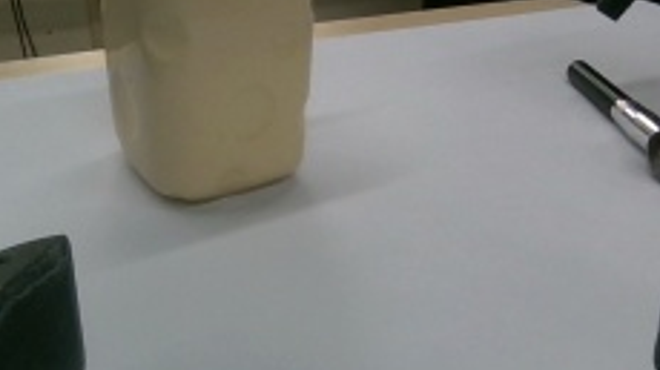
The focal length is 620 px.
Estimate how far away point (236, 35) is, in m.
0.26
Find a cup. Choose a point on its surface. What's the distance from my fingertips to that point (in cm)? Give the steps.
Where the fingertips would meet: at (361, 258), depth ≈ 11.4 cm
Cup: at (208, 21), depth ≈ 24.8 cm
Forward = object depth - fingertip depth = 24.8 - 11.4 = 13.4 cm
Right of the fingertips ≈ -5.0 cm
Down from the fingertips ≈ -8.6 cm
Straight-line distance = √(forward² + right² + down²) = √(13.4² + (-5.0)² + (-8.6)²) = 16.7 cm
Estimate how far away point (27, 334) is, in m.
0.08
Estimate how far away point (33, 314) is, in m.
0.08
